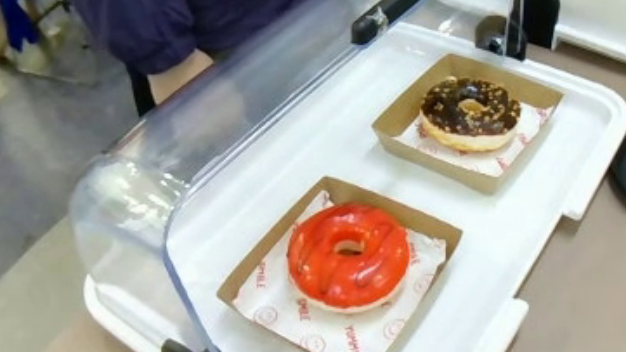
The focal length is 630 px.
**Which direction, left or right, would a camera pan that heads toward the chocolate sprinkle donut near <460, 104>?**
right

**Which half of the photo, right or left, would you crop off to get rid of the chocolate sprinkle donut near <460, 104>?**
right

